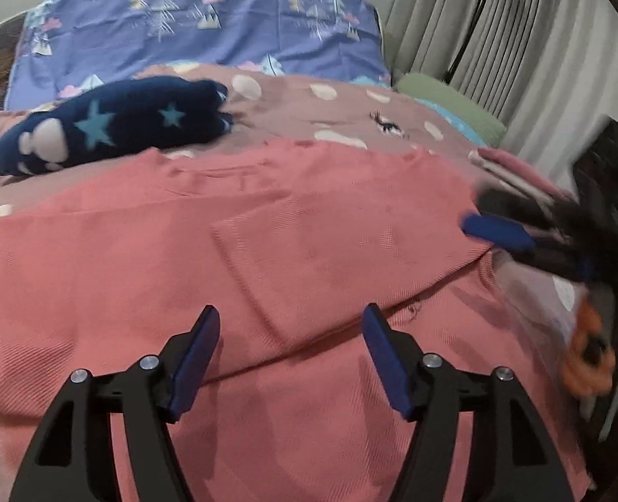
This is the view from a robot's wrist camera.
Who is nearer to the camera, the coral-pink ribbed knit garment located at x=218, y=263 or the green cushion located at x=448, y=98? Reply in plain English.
Of the coral-pink ribbed knit garment located at x=218, y=263 and the green cushion located at x=448, y=98, the shallower in depth is the coral-pink ribbed knit garment.
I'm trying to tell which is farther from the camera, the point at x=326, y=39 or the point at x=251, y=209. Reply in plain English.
In terms of distance to the camera, between the point at x=326, y=39 and the point at x=251, y=209 the larger belongs to the point at x=326, y=39.
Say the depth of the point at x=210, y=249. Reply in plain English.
Measured from the camera, the point at x=210, y=249 is 6.1 in away.
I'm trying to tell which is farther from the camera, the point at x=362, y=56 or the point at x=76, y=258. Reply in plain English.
Comparing how far the point at x=362, y=56 and the point at x=76, y=258 are from the camera, the farther is the point at x=362, y=56.
